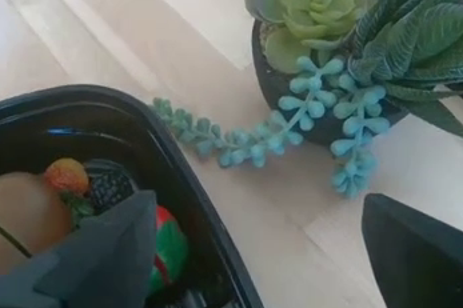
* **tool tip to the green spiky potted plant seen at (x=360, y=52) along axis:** 10.6 cm
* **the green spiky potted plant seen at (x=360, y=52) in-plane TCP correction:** 5.4 cm right / 2.8 cm up
